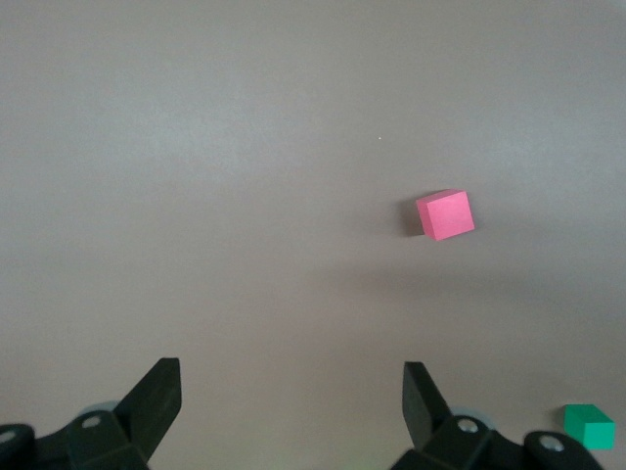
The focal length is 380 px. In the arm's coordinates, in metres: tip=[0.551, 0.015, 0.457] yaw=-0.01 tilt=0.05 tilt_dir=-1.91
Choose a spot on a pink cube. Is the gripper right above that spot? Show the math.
Pink cube: pixel (444, 211)
Going straight down, the gripper lands at: (314, 240)
Offset right in the image: about 0.193 m
Offset up in the image: about 0.048 m
Image right, in the arm's axes = (cos(yaw), sin(yaw)) = (cos(-0.01), sin(-0.01)) = (1.000, -0.010)
Image up, in the arm's axes = (-sin(yaw), cos(yaw)) = (0.010, 1.000)
Move = offset right * image right + offset up * image up = 0.193 * (1.000, -0.010) + 0.048 * (0.010, 1.000) = (0.193, 0.046) m
Target = tip + move = (0.551, 0.015) + (0.193, 0.046) = (0.744, 0.061) m
Distance to move = sqrt(0.193^2 + 0.046^2) = 0.198 m
Lined up (within 0.02 m)? 0.198 >= 0.02, so no
